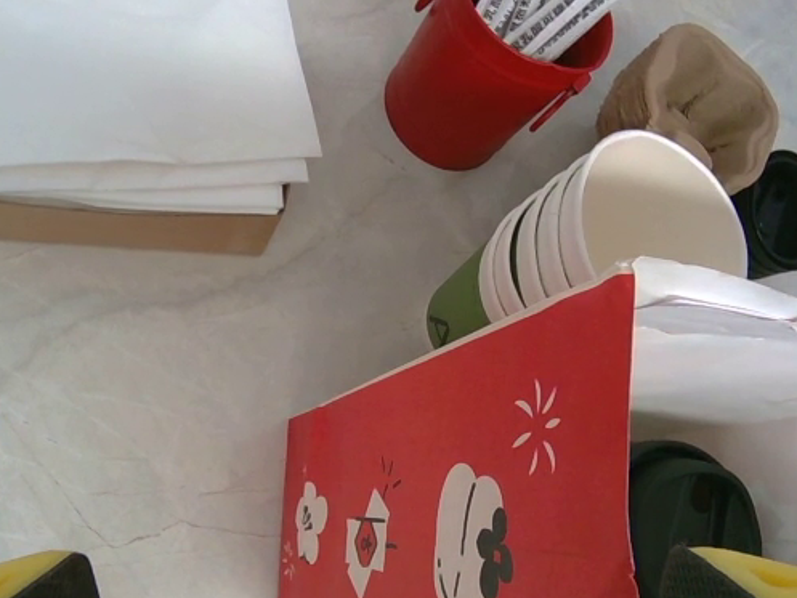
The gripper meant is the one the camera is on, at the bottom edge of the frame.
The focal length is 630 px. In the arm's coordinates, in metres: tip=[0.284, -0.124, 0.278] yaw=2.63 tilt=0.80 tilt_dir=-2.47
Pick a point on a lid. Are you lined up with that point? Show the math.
Lid: pixel (696, 512)
Spot straight below the gripper: (194, 539)
Offset right in the image ≈ 0.202 m
Offset up in the image ≈ 0.011 m
Image right, in the arm's axes = (cos(yaw), sin(yaw)) = (cos(2.63), sin(2.63)) = (-0.872, 0.490)
Image up, in the arm's axes = (-sin(yaw), cos(yaw)) = (-0.490, -0.872)
Move = offset right × image right + offset up × image up = 0.202 × (-0.872, 0.490) + 0.011 × (-0.490, -0.872) = (-0.182, 0.089) m
Goal = tip + move = (0.284, -0.124) + (-0.182, 0.089) = (0.102, -0.035) m
Length of the move = √((-0.182)² + 0.089²) = 0.203 m
Lined up (within 0.02 m)? 0.203 ≥ 0.02, so no
